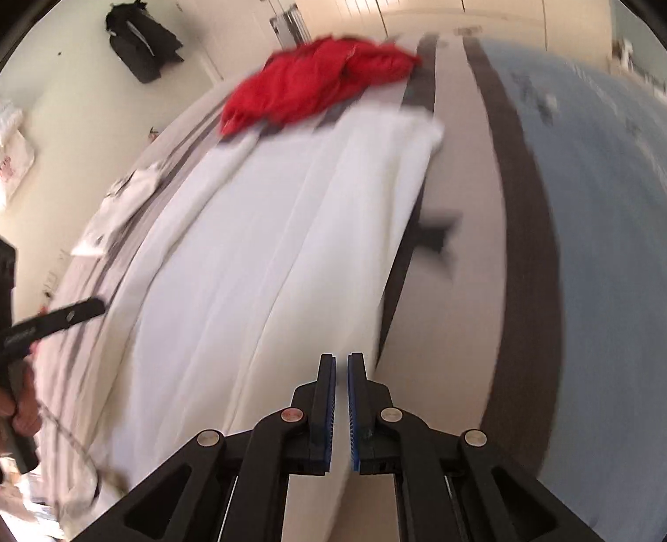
### The point at (123, 283) — depth? Give it in cm. No need to be exact.
approx. 24 centimeters

### The point at (455, 362) — depth? Give it in cm. No need to be exact.
approx. 13 centimeters

### The point at (525, 314) — depth? Give it in cm. No need to be exact.
approx. 13 centimeters

### The point at (315, 419) — depth? Give it in cm. No need to be exact.
approx. 8 centimeters

### The point at (376, 280) — depth? Give it in cm. No need to be exact.
approx. 16 centimeters

